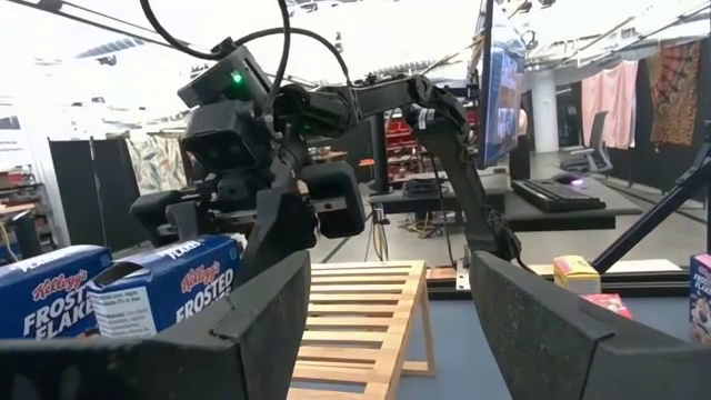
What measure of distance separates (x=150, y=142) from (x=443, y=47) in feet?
14.231

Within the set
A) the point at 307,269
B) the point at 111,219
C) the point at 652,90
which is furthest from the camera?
the point at 111,219

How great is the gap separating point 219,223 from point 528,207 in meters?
1.070

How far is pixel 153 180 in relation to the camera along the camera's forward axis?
530.7 centimetres

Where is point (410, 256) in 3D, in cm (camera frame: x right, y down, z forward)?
(47.5, 48.2, 330.7)

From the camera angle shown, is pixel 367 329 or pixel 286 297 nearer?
pixel 286 297

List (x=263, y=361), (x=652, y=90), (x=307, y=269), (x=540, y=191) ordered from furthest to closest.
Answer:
1. (x=652, y=90)
2. (x=540, y=191)
3. (x=307, y=269)
4. (x=263, y=361)

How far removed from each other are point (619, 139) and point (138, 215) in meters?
5.456

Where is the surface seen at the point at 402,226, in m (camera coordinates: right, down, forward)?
(0.520, 0.267, 4.263)

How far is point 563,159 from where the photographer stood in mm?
4811

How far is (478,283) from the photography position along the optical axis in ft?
0.326

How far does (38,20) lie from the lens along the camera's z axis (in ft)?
12.593

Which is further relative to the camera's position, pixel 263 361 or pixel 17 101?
pixel 17 101

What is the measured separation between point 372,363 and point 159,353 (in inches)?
10.68

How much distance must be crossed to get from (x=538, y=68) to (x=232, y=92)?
5394mm

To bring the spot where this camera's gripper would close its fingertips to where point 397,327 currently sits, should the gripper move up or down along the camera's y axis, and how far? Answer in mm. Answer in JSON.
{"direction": "down", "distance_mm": 95}

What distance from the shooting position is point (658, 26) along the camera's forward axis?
4.095m

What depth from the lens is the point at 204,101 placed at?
0.312 meters

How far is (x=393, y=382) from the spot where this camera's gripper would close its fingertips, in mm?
195

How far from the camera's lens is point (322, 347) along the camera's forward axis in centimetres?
32.1

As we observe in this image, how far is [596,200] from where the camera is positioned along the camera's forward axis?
1.018 metres

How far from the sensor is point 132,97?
192.88 inches

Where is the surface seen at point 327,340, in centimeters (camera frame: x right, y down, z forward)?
(-2.9, 12.4, 32.5)

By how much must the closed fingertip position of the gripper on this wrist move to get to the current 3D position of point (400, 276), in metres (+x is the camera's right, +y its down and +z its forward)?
(0.043, 0.072, 0.344)

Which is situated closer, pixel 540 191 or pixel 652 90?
pixel 540 191

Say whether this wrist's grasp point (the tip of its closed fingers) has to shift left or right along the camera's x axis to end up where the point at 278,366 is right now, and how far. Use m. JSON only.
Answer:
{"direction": "left", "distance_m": 0.027}

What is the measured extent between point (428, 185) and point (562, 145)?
4.402 meters
